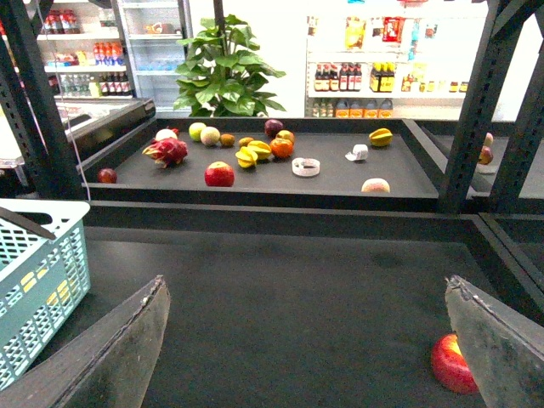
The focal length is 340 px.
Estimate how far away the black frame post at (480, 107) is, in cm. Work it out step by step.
Actual size: about 6.2 cm
Opposite edges: (464, 103), (494, 111)
Size in pixels = sqrt((494 - 464)^2 + (111 - 103)^2) = 31 px
Distance from the camera = focal length * actual size / size in pixels = 340 * 6.2 / 31 = 68.0 cm
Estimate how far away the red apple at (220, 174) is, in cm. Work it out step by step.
Actual size: about 8.8 cm
Opposite edges: (205, 174), (233, 174)
Size in pixels = 233 - 205 = 28 px
Distance from the camera = focal length * actual size / size in pixels = 340 * 8.8 / 28 = 106.9 cm
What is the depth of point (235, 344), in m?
0.587
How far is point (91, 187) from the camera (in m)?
0.968
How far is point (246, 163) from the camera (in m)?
1.226
